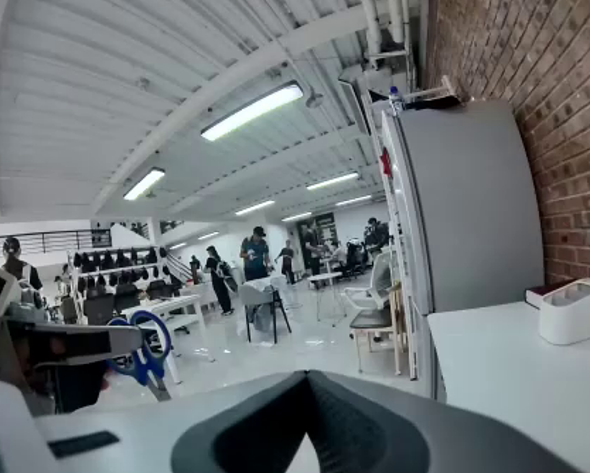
**Question:** Depth to the scissors at (145, 346), please. Answer in a sentence.
**Answer:** As far as I can tell, the scissors at (145, 346) are 0.17 m from the camera.

**Question:** how far away is point (211, 266) from the camera in this shot
Answer in a sentence.
**Answer:** From the lens, point (211, 266) is about 4.16 m away.

**Question:** Can you tell how far point (204, 234) is from the camera? Answer in a sentence.
**Answer:** Point (204, 234) has a depth from the camera of 4.60 m.

**Question:** At what distance from the camera does point (252, 224) appear? Answer in a sentence.
**Answer:** The estimated depth of point (252, 224) from the camera is 4.50 m.

**Question:** Say which is nearer to the lens: point (220, 249) or point (290, 114). Answer in a sentence.
**Answer:** For point (220, 249) versus point (290, 114), closer to the camera is point (290, 114).

**Question:** Is the gap between the camera and point (471, 193) smaller than 1 m? True or false?
**Answer:** true

